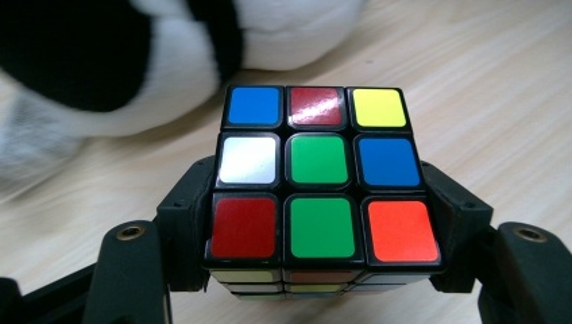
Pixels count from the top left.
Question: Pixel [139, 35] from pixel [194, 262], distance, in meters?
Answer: Estimated: 0.097 meters.

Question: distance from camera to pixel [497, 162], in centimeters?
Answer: That's 16.4 centimeters.

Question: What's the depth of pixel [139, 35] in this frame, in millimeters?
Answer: About 117 millimeters from the camera.

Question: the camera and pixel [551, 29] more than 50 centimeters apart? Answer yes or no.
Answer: No.

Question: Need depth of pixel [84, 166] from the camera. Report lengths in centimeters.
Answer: The camera is 17.3 centimeters from pixel [84, 166].

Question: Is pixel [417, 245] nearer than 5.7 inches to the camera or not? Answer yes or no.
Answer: Yes.

